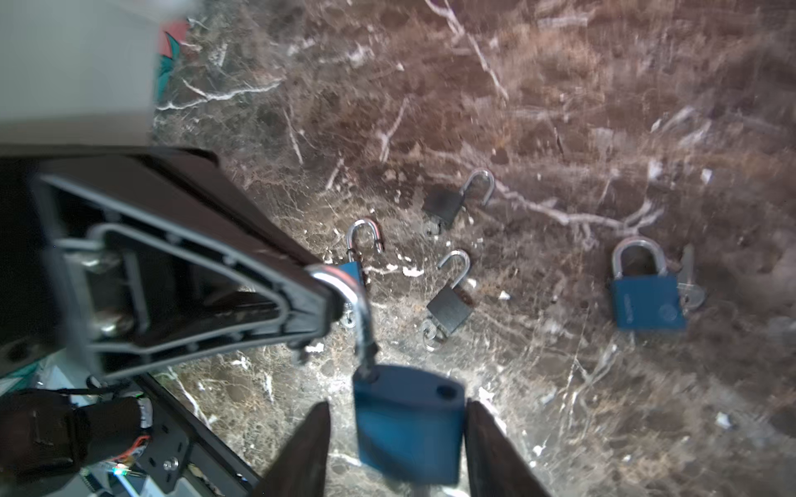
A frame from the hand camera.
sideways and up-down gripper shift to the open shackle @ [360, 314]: 10 mm to the left, then 34 mm up
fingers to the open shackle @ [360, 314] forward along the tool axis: 8 mm
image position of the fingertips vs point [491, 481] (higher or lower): higher
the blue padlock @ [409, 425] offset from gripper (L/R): 5 mm to the right
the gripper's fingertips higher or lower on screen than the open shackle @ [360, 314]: lower
